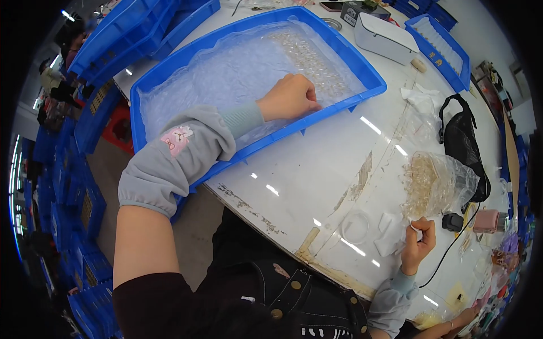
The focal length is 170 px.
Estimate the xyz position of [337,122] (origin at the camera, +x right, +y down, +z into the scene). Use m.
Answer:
(0.142, -0.102, 0.348)

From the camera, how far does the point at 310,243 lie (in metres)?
0.317

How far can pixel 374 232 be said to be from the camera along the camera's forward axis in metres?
0.307

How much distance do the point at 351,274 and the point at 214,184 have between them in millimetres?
358

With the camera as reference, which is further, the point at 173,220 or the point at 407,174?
the point at 173,220

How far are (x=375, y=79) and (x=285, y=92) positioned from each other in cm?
21.5

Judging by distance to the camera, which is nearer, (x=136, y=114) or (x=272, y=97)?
(x=272, y=97)

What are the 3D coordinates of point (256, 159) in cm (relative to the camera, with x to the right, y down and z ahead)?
(-3.0, -1.9, 34.9)

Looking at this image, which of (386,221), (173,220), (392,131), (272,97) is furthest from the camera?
(173,220)

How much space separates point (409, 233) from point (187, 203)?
3.706ft

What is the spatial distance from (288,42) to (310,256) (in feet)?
1.718

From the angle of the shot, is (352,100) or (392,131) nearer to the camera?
(352,100)

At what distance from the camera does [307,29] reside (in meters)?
0.355

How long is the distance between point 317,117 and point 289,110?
0.165 ft

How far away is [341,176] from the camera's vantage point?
1.086 feet

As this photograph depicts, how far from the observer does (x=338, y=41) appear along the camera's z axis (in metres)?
0.319

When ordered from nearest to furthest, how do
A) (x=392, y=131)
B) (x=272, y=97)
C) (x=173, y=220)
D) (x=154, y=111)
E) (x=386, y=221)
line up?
1. (x=272, y=97)
2. (x=386, y=221)
3. (x=392, y=131)
4. (x=154, y=111)
5. (x=173, y=220)

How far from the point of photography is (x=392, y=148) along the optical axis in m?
0.329

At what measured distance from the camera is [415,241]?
218 millimetres

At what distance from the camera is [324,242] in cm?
31.4

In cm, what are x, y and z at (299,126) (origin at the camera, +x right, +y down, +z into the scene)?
(4.5, -7.0, 27.6)

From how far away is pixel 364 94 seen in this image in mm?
279

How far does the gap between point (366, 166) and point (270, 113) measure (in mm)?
229
